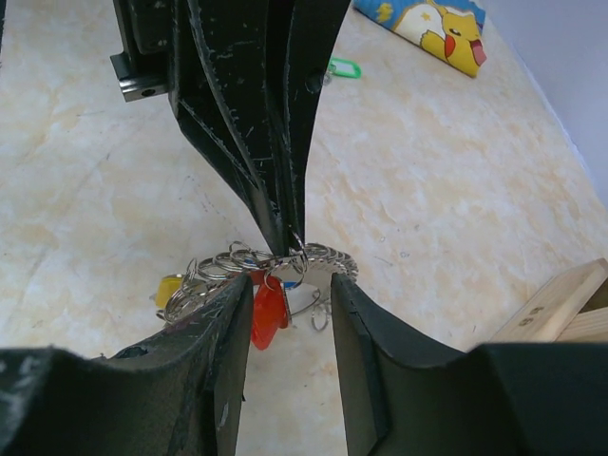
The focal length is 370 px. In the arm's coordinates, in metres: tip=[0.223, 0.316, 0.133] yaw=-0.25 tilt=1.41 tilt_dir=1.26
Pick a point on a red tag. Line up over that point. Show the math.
Red tag: pixel (269, 303)
Where the gripper would land: (274, 299)
Offset right in the picture ≈ -0.002 m
Offset up in the picture ≈ -0.001 m
Picture right, in the arm's axes = (cos(yaw), sin(yaw)) = (cos(-0.25), sin(-0.25)) = (0.969, -0.247)
Picture up, in the arm's axes = (-sin(yaw), cos(yaw)) = (0.247, 0.969)
Move = offset right × picture right + offset up × picture up = -0.002 × (0.969, -0.247) + (-0.001) × (0.247, 0.969) = (-0.002, 0.000) m
New position = tip + move = (0.223, 0.316) + (-0.002, 0.000) = (0.221, 0.316) m
Length of the move = √((-0.002)² + 0.000²) = 0.002 m
Lined up to begin with (within 0.02 m)? 0.002 < 0.02, so yes
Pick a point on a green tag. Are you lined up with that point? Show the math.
Green tag: pixel (345, 68)
Where the gripper would land: (274, 299)
Offset right in the picture ≈ 0.101 m
Offset up in the picture ≈ 0.317 m
Picture right, in the arm's axes = (cos(yaw), sin(yaw)) = (cos(-0.25), sin(-0.25)) = (0.969, -0.247)
Picture up, in the arm's axes = (-sin(yaw), cos(yaw)) = (0.247, 0.969)
Move = offset right × picture right + offset up × picture up = 0.101 × (0.969, -0.247) + 0.317 × (0.247, 0.969) = (0.176, 0.282) m
New position = tip + move = (0.223, 0.316) + (0.176, 0.282) = (0.399, 0.598) m
Length of the move = √(0.176² + 0.282²) = 0.332 m
Lined up (within 0.02 m)? 0.332 ≥ 0.02, so no
